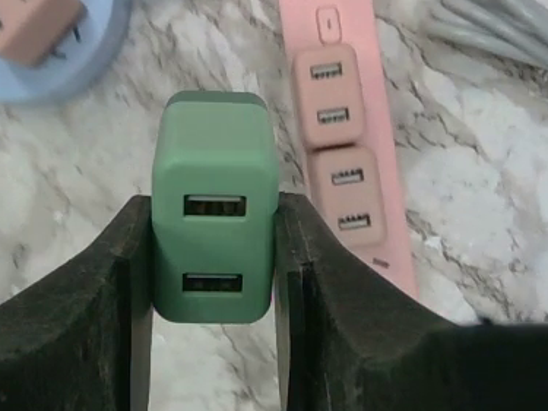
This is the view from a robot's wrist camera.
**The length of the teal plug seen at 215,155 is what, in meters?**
0.050

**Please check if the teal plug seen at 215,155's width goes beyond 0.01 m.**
Yes

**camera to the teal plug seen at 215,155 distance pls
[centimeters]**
12.7

